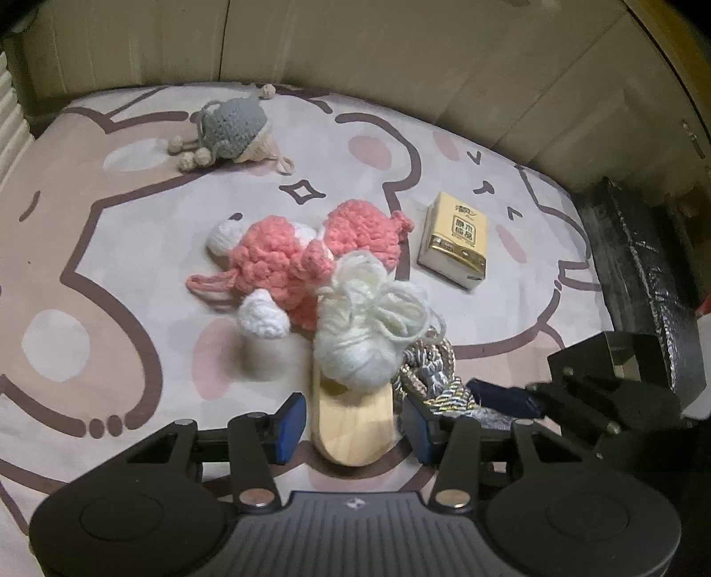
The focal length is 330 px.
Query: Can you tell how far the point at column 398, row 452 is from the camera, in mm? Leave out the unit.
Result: 200
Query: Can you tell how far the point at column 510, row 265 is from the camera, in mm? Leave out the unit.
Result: 302
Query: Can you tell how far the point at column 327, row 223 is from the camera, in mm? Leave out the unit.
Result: 204
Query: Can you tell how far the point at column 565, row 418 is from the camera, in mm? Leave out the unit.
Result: 147
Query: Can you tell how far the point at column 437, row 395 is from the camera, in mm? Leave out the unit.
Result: 189
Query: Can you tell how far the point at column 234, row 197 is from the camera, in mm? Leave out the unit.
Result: 226
